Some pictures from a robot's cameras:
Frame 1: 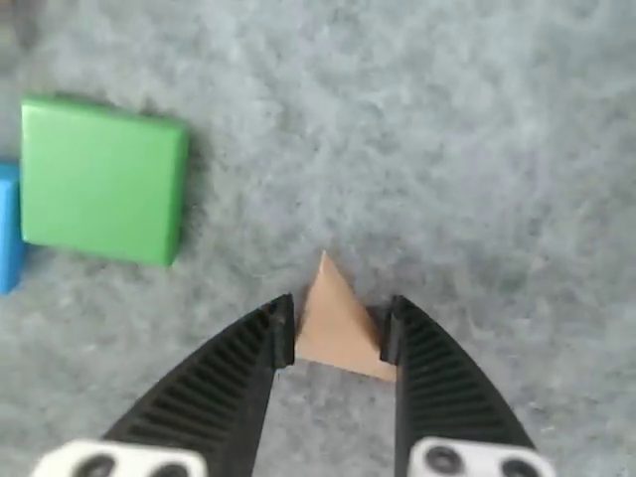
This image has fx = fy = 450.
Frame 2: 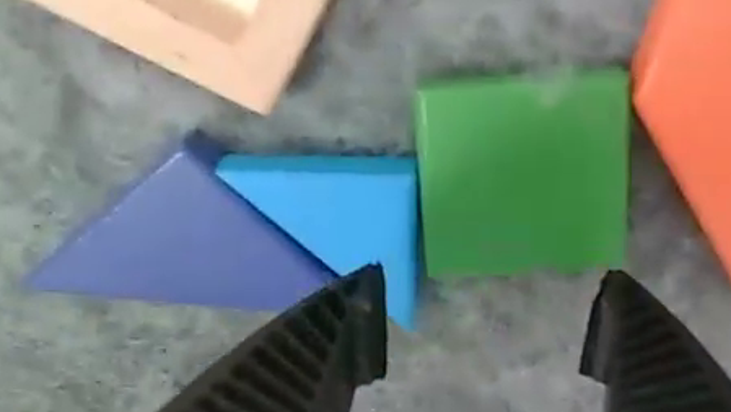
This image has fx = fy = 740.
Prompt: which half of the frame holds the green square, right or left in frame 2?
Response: Right.

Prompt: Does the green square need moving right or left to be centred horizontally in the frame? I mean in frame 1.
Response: Right.

